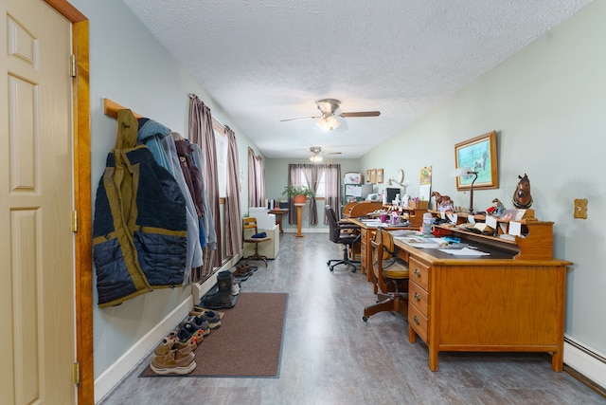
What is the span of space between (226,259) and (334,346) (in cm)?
233

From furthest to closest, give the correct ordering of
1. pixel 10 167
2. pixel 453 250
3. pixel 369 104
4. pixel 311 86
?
pixel 369 104
pixel 311 86
pixel 453 250
pixel 10 167

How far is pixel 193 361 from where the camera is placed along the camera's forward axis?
6.18 ft

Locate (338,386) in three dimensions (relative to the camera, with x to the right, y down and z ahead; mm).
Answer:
(213, 1103, 1685)

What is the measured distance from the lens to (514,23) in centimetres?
194

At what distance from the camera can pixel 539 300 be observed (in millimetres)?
1824

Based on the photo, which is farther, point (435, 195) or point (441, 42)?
point (435, 195)

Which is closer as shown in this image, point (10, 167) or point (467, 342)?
point (10, 167)

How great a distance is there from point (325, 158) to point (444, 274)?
6748mm

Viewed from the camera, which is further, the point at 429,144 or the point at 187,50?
the point at 429,144

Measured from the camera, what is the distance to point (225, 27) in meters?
1.99

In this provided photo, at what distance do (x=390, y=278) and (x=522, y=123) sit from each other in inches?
65.2

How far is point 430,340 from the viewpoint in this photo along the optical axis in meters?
1.85

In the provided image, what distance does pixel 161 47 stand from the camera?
2.23 metres

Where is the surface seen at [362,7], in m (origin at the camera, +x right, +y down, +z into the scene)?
(0.37, -1.24, 1.78)

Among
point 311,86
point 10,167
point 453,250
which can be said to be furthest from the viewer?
point 311,86

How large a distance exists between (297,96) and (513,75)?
2.08 meters

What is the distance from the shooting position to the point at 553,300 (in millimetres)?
1818

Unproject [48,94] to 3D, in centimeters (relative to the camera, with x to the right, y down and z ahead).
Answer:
(-115, -49, 127)

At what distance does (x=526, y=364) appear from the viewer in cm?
191

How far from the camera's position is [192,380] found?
1739 millimetres

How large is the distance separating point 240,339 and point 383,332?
3.90 ft

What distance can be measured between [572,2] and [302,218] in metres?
7.31
